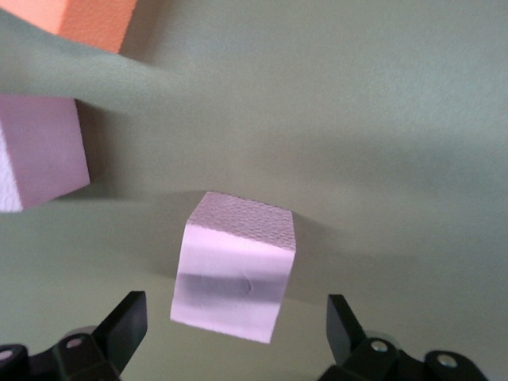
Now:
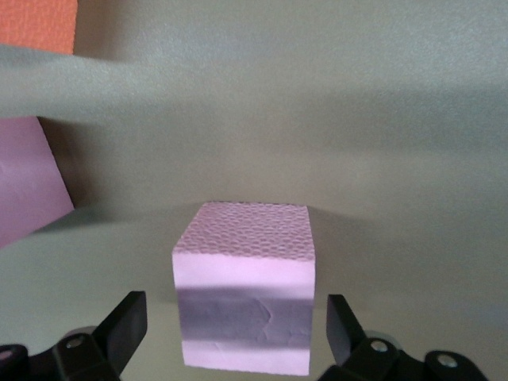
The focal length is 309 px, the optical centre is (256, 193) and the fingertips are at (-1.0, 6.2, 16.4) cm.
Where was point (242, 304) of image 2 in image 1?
[231, 275]
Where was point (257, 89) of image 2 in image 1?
[267, 109]
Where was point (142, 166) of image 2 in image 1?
[158, 155]
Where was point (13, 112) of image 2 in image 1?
[53, 91]
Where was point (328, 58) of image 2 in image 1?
[327, 96]
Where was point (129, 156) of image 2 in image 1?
[149, 146]
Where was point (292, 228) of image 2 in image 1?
[279, 225]
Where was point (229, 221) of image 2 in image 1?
[230, 210]
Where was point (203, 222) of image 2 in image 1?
[209, 206]
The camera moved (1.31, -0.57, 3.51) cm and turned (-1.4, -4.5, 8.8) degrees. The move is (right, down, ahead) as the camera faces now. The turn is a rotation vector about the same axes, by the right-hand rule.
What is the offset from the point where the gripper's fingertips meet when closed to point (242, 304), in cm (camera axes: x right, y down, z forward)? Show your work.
Match in image 1: (231, 275)
Lens distortion: small
Corrected for the turn = (231, 275) rotated by (1.4, 4.5, -8.8) degrees = (267, 268)
Disparity in y = 268 - 304 = -36 px
Pixels from centre = 268 - 193 = 75 px
Depth = (focal length * move down - pixels from centre * move ahead) / disparity = (309 * (-0.57) - 75 * 3.51) / (-36) = (-176.13 - 263.25) / (-36) = -439.38 / (-36) = 12.2 cm
Right of the camera = (x - centre x) * depth / focal length = (242 - 256) * 12.2 / 309 = -0.6 cm
Down from the camera = (y - centre y) * depth / focal length = (304 - 193) * 12.2 / 309 = 4.4 cm
From the fingertips = (right, down, depth) - fingertips = (-0.6, 4.4, 12.2) - (-1.0, 6.2, 16.4) = (0.4, -1.8, -4.2) cm
Between the fingers? no
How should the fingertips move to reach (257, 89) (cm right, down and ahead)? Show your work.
Match in image 1: (267, 109)
Lens distortion: small
Corrected for the turn = (267, 109) rotated by (1.4, 4.5, -8.8) degrees = (278, 98)
Disparity in x = 278 - 257 = 21 px
Pixels from centre = 278 - 256 = 22 px
Depth = (focal length * move right - pixels from centre * move ahead) / disparity = (309 * 1.31 - 22 * 3.51) / 21 = (404.79 - 77.22) / 21 = 327.57 / 21 = 15.6 cm
Right of the camera = (x - centre x) * depth / focal length = (257 - 256) * 15.6 / 309 = 0.1 cm
Down from the camera = (y - centre y) * depth / focal length = (89 - 193) * 15.6 / 309 = -5.3 cm
From the fingertips = (right, down, depth) - fingertips = (0.1, -5.3, 15.6) - (-1.0, 6.2, 16.4) = (1.1, -11.5, -0.8) cm
Between the fingers? no
